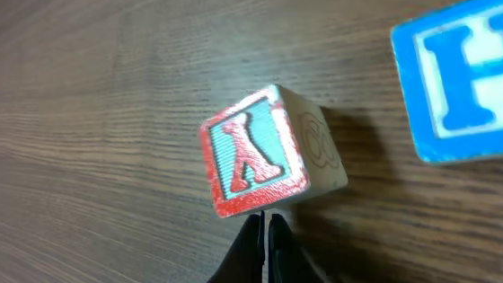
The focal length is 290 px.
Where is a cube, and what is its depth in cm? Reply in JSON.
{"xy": [273, 164], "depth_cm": 7.3}
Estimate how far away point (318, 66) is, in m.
0.10
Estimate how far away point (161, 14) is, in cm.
16.2
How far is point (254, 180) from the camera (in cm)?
7.5
